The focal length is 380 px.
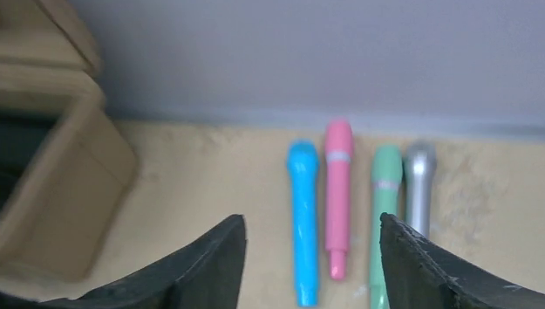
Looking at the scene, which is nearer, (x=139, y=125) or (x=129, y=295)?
(x=129, y=295)

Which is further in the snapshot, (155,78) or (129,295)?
(155,78)

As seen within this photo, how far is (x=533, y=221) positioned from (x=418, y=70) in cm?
25.7

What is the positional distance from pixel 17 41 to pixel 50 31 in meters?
0.054

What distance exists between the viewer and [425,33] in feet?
1.467

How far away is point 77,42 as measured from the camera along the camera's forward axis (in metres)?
0.460

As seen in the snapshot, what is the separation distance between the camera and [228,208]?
0.565 meters

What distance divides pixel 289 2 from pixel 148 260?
1.274 feet

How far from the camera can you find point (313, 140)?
23.83 inches

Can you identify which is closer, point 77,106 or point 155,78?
point 77,106

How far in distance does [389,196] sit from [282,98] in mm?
231

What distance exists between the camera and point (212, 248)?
0.331 ft

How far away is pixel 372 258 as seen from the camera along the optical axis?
46.1 cm

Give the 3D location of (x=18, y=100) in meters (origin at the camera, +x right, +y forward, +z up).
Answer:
(-0.339, 0.551, 0.071)

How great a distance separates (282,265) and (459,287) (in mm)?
448

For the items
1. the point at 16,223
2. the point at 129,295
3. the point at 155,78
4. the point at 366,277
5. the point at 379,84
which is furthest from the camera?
the point at 155,78

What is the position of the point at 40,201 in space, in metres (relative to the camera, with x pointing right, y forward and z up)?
(-0.249, 0.433, -0.051)

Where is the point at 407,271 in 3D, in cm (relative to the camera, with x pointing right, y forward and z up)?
(3.7, 9.9, -3.2)

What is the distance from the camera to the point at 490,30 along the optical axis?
1.393 ft

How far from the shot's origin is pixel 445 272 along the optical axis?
8.1 cm

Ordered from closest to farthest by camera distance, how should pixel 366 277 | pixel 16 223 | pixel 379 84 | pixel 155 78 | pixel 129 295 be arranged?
pixel 129 295, pixel 16 223, pixel 366 277, pixel 379 84, pixel 155 78

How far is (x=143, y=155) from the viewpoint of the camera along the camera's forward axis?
64.7 centimetres

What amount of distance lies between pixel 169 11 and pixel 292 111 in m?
0.232
